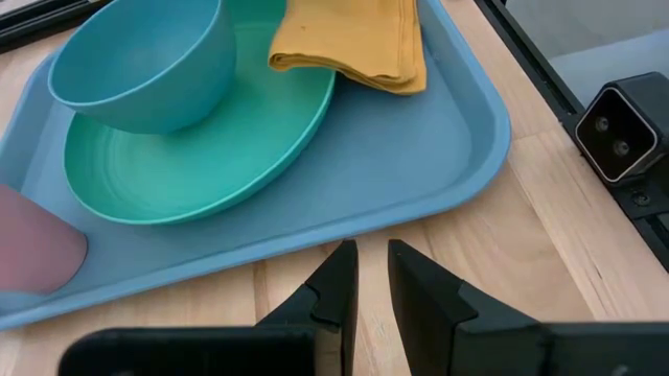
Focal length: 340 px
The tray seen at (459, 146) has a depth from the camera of 9.4in.
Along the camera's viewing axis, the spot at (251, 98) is 12.3in out.
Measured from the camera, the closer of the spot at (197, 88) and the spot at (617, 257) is the spot at (617, 257).
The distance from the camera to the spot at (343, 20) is 10.8in.
